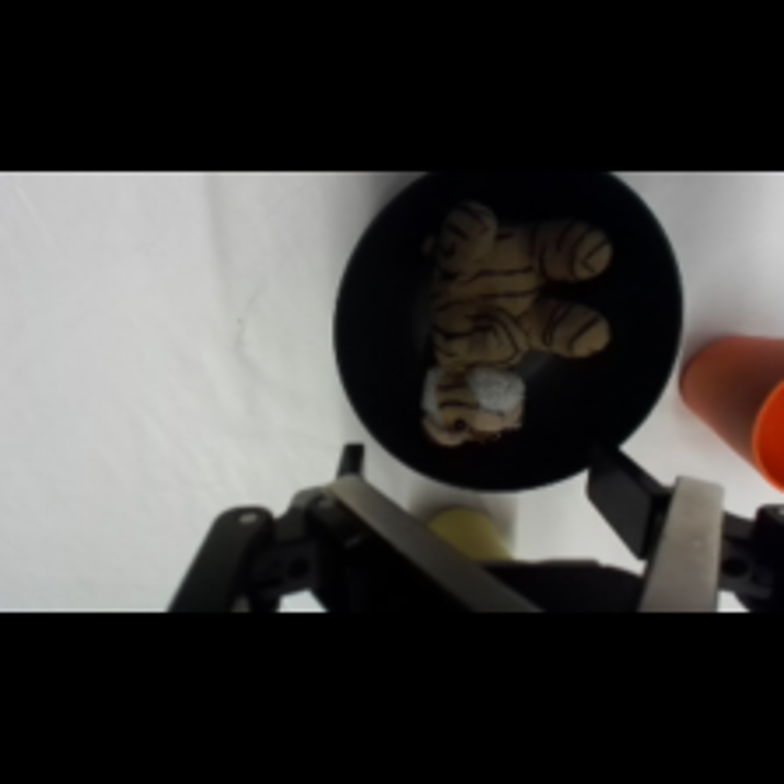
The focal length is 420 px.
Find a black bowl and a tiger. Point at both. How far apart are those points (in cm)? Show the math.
Black bowl: at (369, 351), depth ≈ 24.8 cm
Tiger: at (498, 323), depth ≈ 23.4 cm
Offset across the image ≈ 7.4 cm
Depth offset = 24.8 - 23.4 = 1.4 cm
Straight-line distance = √(offset across the image² + depth offset²) = √(7.4² + 1.4²) = 7.5 cm
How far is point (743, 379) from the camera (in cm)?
22.4
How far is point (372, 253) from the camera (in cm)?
21.9
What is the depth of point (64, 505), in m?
0.334
